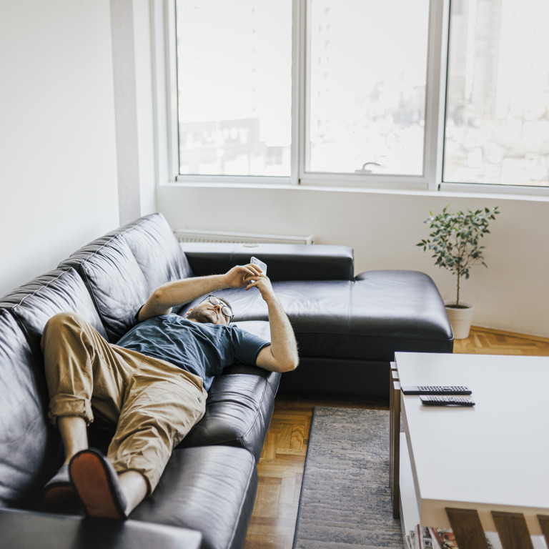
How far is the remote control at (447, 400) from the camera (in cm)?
184.7
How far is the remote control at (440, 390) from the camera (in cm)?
192.5
